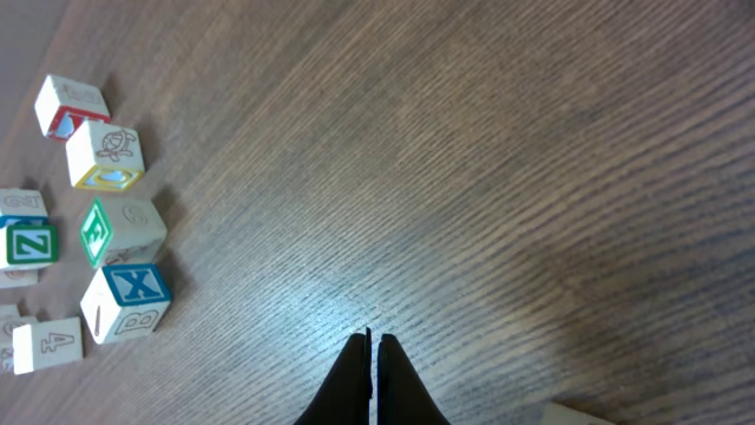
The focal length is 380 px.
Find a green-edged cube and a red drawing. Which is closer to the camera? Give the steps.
Green-edged cube: pixel (27, 241), depth ≈ 28.7 cm
Red drawing: pixel (116, 141), depth ≈ 23.0 cm
Comparison: 23.0 < 28.7
Closer to the camera: red drawing
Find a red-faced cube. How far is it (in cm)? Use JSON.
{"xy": [69, 104], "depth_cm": 24.5}
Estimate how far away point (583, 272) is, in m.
0.113
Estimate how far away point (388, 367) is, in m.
0.072
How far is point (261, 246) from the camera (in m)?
0.182
